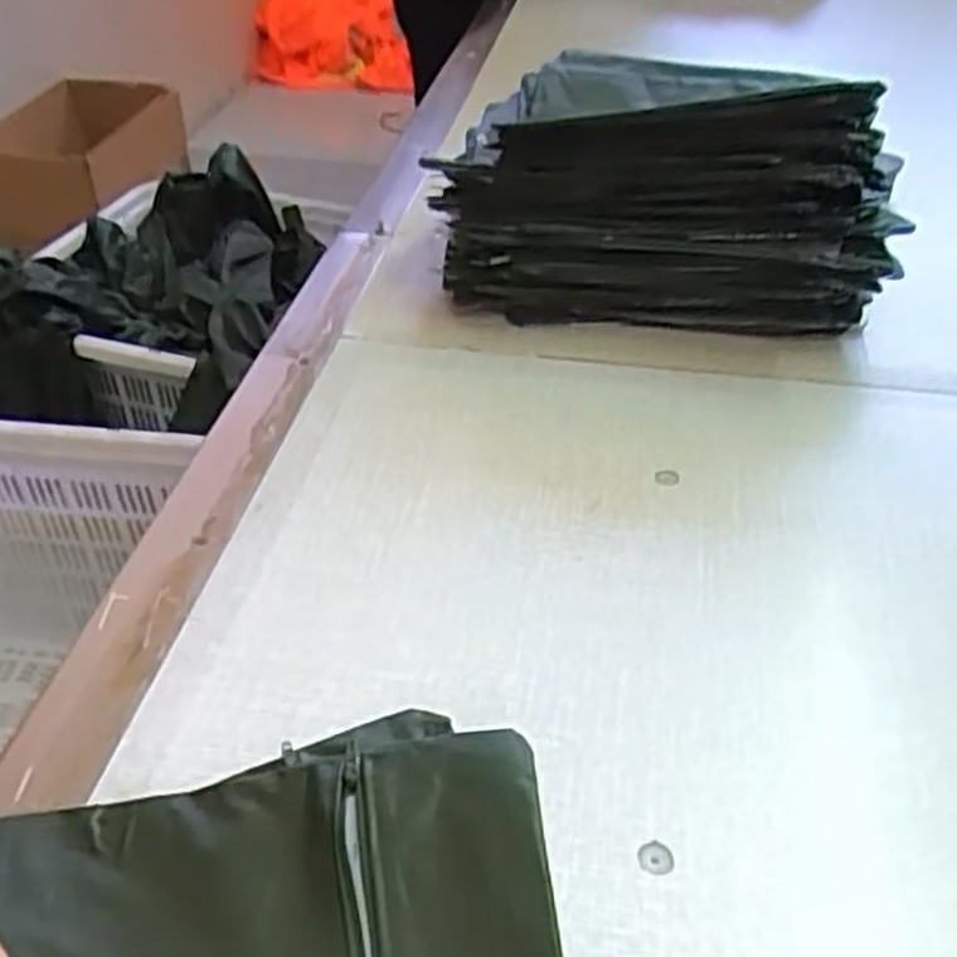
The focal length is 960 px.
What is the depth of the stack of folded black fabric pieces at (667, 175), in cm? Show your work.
Edge pixels: (427, 202), (909, 220)
Real size ≈ 34.1 cm
Size in the image = sqrt((909 - 427)^2 + (220 - 202)^2) = 482 px
Depth = focal length * real size / size in the image = 960 * 34.1 / 482 = 67.9 cm
